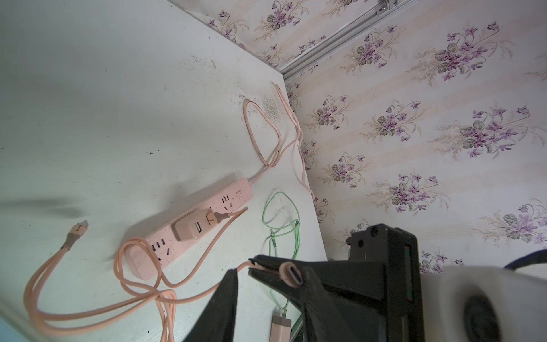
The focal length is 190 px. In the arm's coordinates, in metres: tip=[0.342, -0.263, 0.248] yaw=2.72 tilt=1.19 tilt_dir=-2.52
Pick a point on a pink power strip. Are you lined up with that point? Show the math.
Pink power strip: at (236, 193)
Where the gripper would land if lowered straight down: (118, 273)
Gap right in the image ≈ 0.151 m
Gap up in the image ≈ 0.128 m
Image right, in the arm's axes = (cos(yaw), sin(yaw)) = (cos(2.72), sin(2.72)) = (-0.912, 0.409)
Image up, in the arm's axes = (-sin(yaw), cos(yaw)) = (-0.409, -0.912)
Move = gap right × image right + gap up × image up = 0.151 × (-0.912, 0.409) + 0.128 × (-0.409, -0.912) = (-0.190, -0.055) m
Target = tip + move = (0.342, -0.263) + (-0.190, -0.055) = (0.152, -0.318) m
Length of the move = √((-0.190)² + (-0.055)²) = 0.198 m
Lined up (within 0.02 m)? 0.198 ≥ 0.02, so no
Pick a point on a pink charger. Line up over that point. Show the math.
Pink charger: at (193, 229)
Where the gripper would land if lowered straight down: (118, 273)
Gap right in the image ≈ 0.048 m
Gap up in the image ≈ 0.045 m
Image right, in the arm's axes = (cos(yaw), sin(yaw)) = (cos(2.72), sin(2.72)) = (-0.912, 0.409)
Image up, in the arm's axes = (-sin(yaw), cos(yaw)) = (-0.409, -0.912)
Move = gap right × image right + gap up × image up = 0.048 × (-0.912, 0.409) + 0.045 × (-0.409, -0.912) = (-0.062, -0.021) m
Target = tip + move = (0.342, -0.263) + (-0.062, -0.021) = (0.280, -0.284) m
Length of the move = √((-0.062)² + (-0.021)²) = 0.065 m
Already lined up (within 0.02 m)? 0.065 ≥ 0.02, so no
